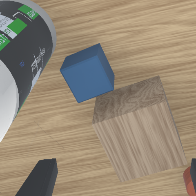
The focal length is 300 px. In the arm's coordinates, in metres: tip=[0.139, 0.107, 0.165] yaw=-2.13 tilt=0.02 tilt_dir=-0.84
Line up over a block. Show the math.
Block: pixel (88, 73)
Going straight down, the gripper lands at: (122, 66)
Error right in the picture ≈ -0.024 m
Error up in the picture ≈ 0.006 m, after correcting for the viewing angle (in raw pixels, the point is below the landing spot)
Picture right, in the arm's axes = (cos(yaw), sin(yaw)) = (cos(-2.13), sin(-2.13)) = (-0.531, -0.848)
Picture up, in the arm's axes = (-sin(yaw), cos(yaw)) = (0.848, -0.531)
Move = error right × picture right + error up × picture up = -0.024 × (-0.531, -0.848) + 0.006 × (0.848, -0.531) = (0.018, 0.017) m
Target = tip + move = (0.139, 0.107) + (0.018, 0.017) = (0.157, 0.124) m
Length of the move = √(0.018² + 0.017²) = 0.025 m
Lined up before the move (within 0.02 m)? 0.025 ≥ 0.02, so no
